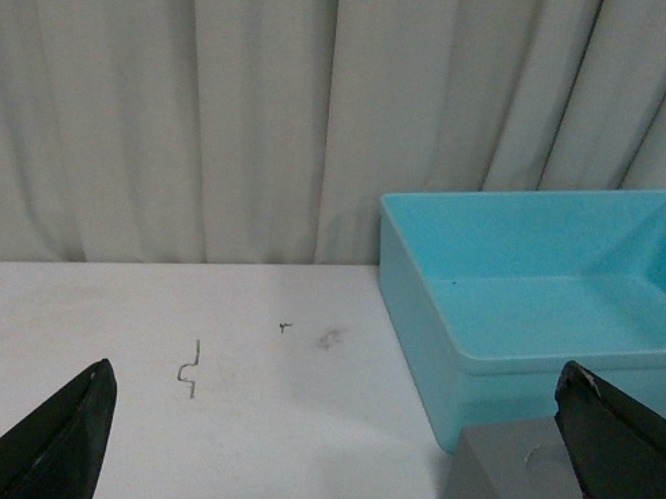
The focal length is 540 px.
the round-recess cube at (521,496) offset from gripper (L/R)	right by 0.12 m
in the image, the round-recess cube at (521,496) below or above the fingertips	below
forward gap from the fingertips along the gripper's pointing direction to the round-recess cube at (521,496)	0.10 m
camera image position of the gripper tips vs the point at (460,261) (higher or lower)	lower
